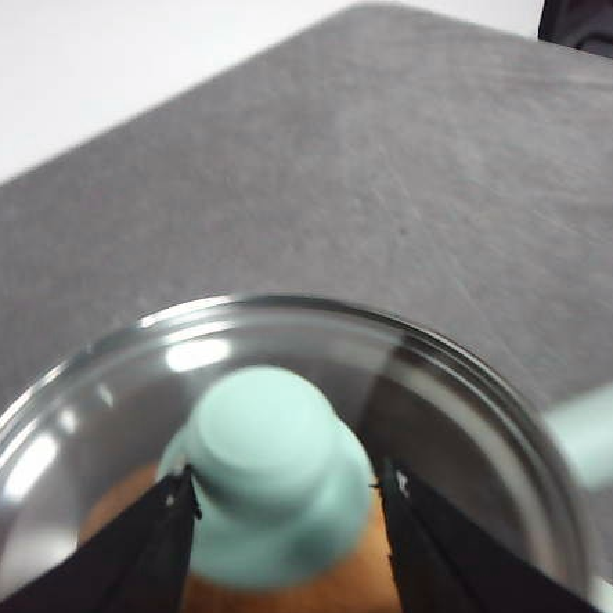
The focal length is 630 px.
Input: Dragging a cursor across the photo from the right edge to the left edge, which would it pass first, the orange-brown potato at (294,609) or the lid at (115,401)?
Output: the orange-brown potato
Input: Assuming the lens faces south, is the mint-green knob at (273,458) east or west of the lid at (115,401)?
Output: west
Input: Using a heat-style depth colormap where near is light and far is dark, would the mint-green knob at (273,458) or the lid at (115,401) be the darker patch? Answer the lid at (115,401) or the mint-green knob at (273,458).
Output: the lid
